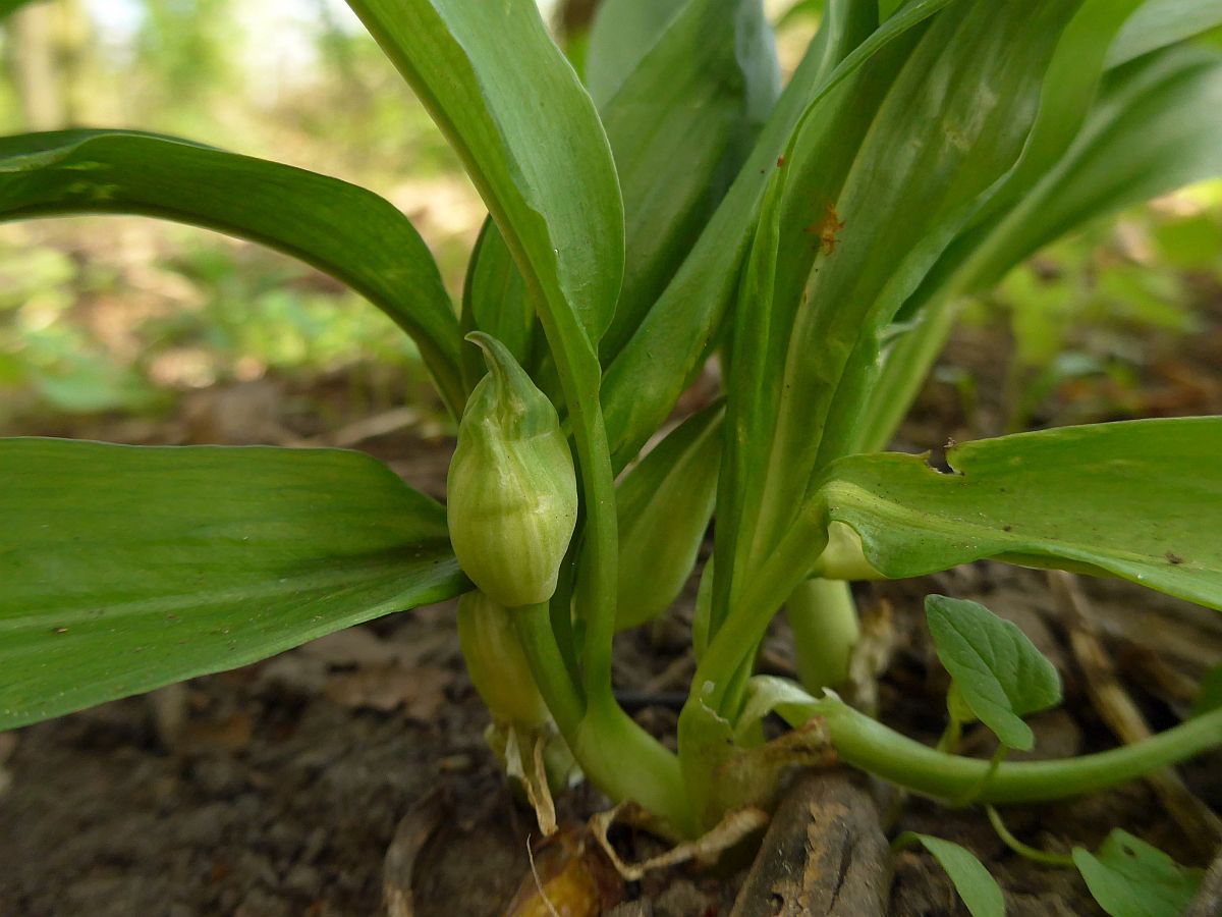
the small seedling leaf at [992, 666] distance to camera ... 11.8cm
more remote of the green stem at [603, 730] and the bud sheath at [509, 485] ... The green stem
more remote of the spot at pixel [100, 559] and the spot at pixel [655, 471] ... The spot at pixel [655, 471]
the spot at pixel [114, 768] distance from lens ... 15.8cm
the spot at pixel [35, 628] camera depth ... 11.0cm
